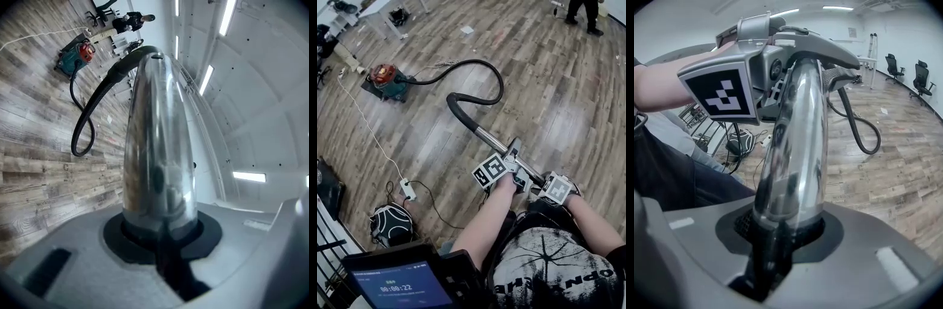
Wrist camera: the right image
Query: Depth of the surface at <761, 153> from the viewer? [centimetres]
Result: 120.4 cm
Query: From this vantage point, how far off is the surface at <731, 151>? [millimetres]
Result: 1138 mm
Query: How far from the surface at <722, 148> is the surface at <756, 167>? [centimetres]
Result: 95.5 cm
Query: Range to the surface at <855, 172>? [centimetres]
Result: 80.1 cm
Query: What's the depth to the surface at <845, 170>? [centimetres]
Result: 83.8 cm
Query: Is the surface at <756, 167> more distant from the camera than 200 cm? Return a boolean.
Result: false
